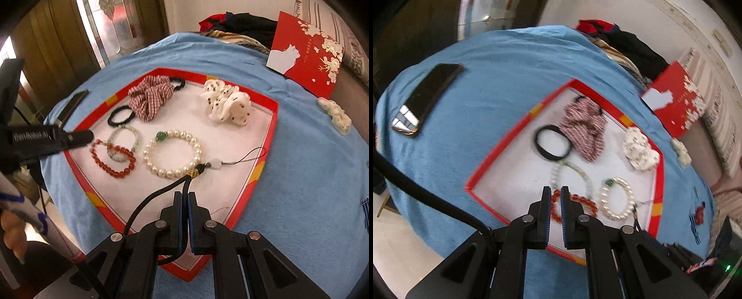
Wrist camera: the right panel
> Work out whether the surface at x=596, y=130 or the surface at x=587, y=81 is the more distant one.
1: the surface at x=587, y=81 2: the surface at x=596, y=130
1
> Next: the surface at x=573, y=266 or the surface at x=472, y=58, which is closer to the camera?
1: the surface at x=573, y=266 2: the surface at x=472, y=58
1
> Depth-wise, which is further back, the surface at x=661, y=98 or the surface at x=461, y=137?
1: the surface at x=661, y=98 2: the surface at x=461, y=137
1
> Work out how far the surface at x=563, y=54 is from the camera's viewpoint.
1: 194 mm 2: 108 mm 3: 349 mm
3
